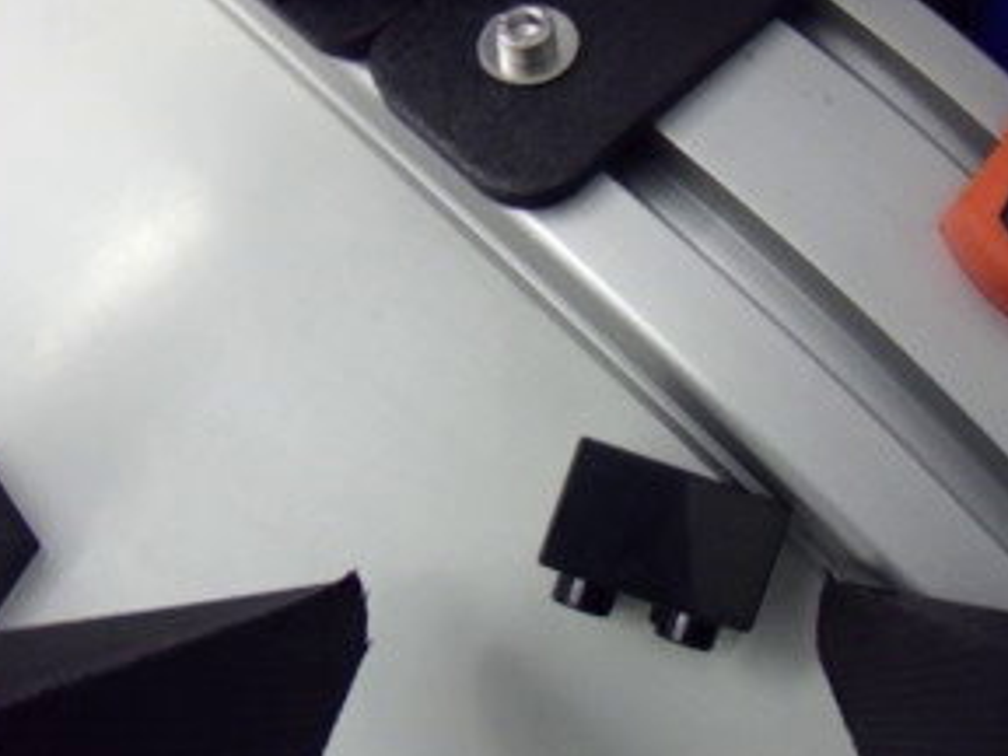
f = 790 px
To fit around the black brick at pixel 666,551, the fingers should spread 19 millimeters.
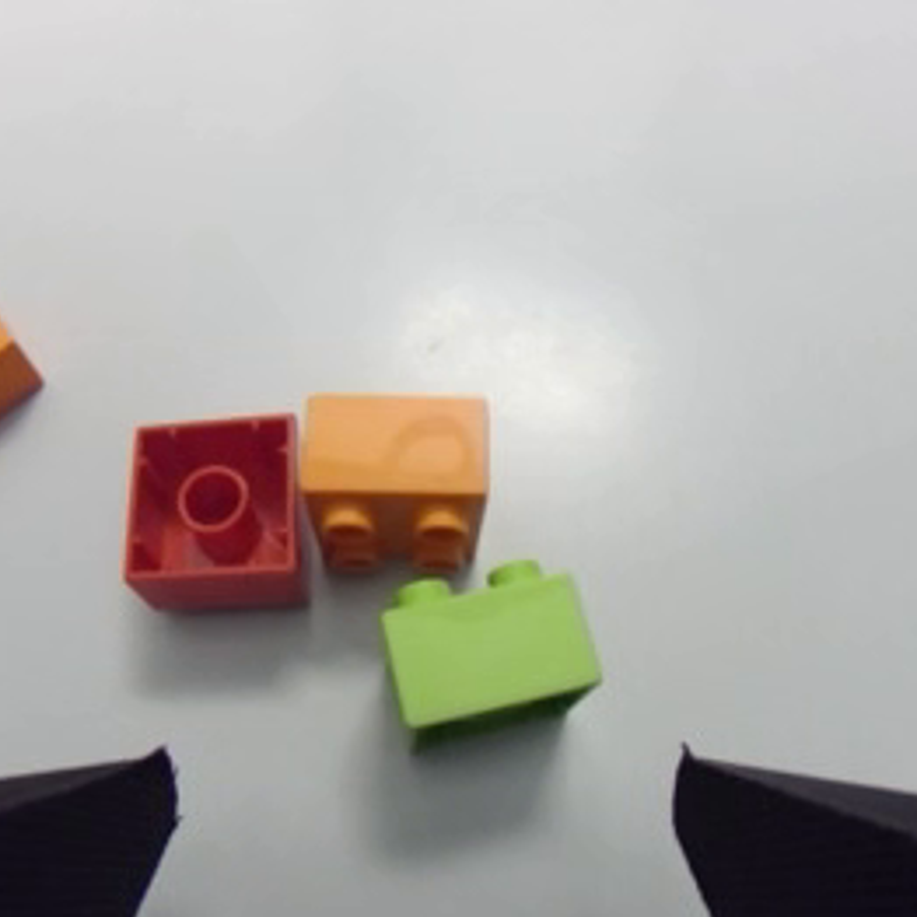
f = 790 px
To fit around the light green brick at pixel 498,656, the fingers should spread 21 millimeters.
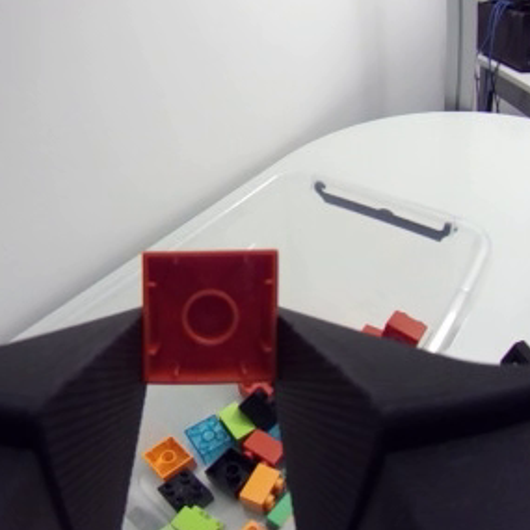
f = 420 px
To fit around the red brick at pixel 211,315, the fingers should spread 31 millimeters.
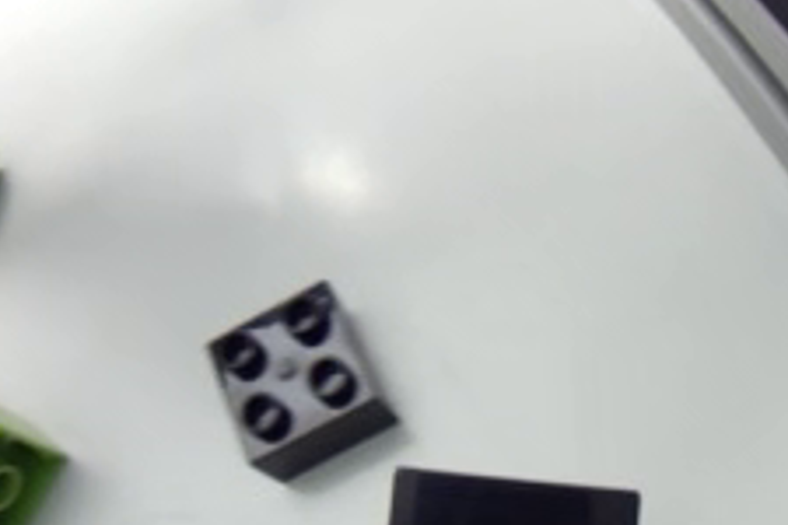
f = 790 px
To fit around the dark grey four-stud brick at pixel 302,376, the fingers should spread 32 millimeters.
